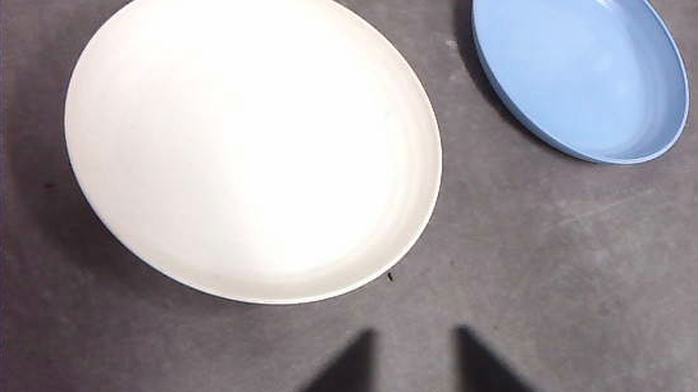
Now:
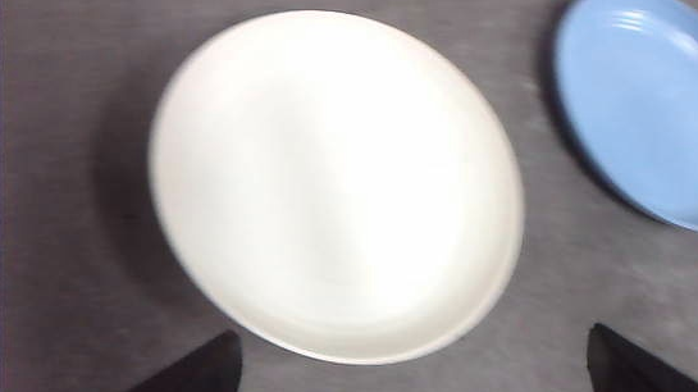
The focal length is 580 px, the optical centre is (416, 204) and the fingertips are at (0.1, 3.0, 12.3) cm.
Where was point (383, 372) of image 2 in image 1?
[318, 316]
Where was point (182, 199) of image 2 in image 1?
[98, 163]
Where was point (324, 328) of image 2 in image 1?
[253, 277]
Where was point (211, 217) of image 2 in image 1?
[131, 179]
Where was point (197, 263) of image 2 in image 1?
[119, 223]
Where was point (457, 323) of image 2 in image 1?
[385, 262]
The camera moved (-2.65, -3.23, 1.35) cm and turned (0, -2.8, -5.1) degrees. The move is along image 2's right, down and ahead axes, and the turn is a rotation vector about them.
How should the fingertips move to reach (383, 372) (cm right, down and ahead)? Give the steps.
Same point in image 1: (318, 316)
Lens distortion: small
With the camera's turn undone = (318, 316) rotated by (0, 2.8, 5.1) degrees = (337, 307)
Shift in y = 307 - 372 = -65 px
Pixels from centre = 307 - 204 = 103 px
Depth = (focal length × move down - pixels from centre × move ahead) / shift = (580 × (-3.23) - 103 × 1.35) / (-65) = (-1873.4 - 139.05) / (-65) = -2012.45 / (-65) = 31.0 cm
Right of the camera = (x - centre x) × depth / focal length = (383 - 416) × 31.0 / 580 = -1.8 cm
Down from the camera = (y - centre y) × depth / focal length = (372 - 204) × 31.0 / 580 = 9.0 cm
From the fingertips = (right, down, depth) - fingertips = (-1.8, 9.0, 31.0) - (0.1, 3.0, 12.3) = (-1.9, 6.0, 18.7) cm
Between the fingers? no
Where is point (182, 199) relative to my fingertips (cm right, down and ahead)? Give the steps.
Same point in image 1: (98, 163)
Lens distortion: small
With the camera's turn undone = (98, 163) rotated by (0, 2.8, 5.1) degrees = (139, 138)
Shift in y = 138 - 199 = -61 px
Pixels from centre = 138 - 204 = -66 px
Depth = (focal length × move down - pixels from centre × move ahead) / shift = (580 × (-3.23) - (-66) × 1.35) / (-61) = (-1873.4 - (-89.1)) / (-61) = -1784.3 / (-61) = 29.3 cm
Right of the camera = (x - centre x) × depth / focal length = (182 - 416) × 29.3 / 580 = -11.8 cm
Down from the camera = (y - centre y) × depth / focal length = (199 - 204) × 29.3 / 580 = -0.3 cm
From the fingertips = (right, down, depth) - fingertips = (-11.8, -0.3, 29.3) - (0.1, 3.0, 12.3) = (-11.9, -3.3, 17.0) cm
Between the fingers? no
